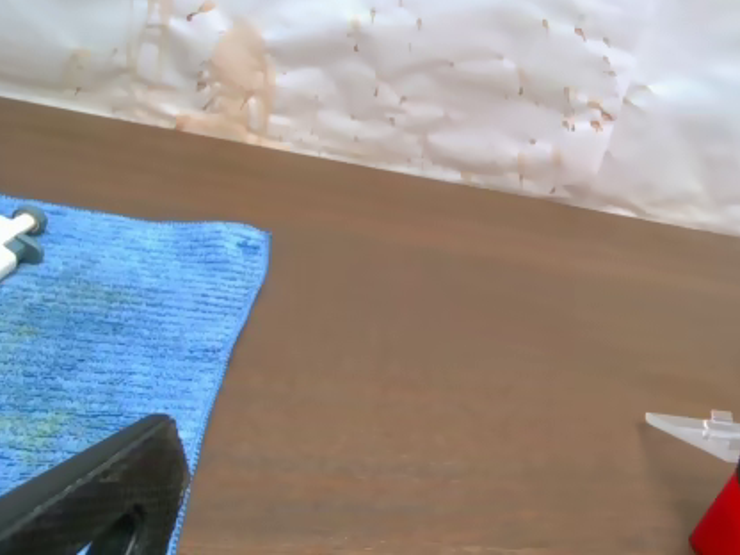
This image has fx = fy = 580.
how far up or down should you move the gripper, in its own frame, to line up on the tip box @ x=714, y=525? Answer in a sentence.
The up/down move of the end effector in its own frame that lines it up with the tip box @ x=714, y=525 is 7.4 inches down.
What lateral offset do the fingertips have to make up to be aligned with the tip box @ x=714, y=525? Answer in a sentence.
The left/right displacement of the tip box @ x=714, y=525 relative to the tool tip is 5.0 inches to the right.
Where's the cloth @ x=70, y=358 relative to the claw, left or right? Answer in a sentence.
To reach the cloth @ x=70, y=358, the hand has to go left.
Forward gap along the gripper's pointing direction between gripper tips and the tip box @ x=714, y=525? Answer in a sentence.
Along the tool axis, the tip box @ x=714, y=525 sits beyond the tool tip by 5.2 inches.
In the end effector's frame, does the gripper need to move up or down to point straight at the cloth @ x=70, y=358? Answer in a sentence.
In the gripper's frame, pointing straight at the cloth @ x=70, y=358 requires the gripper to move down.
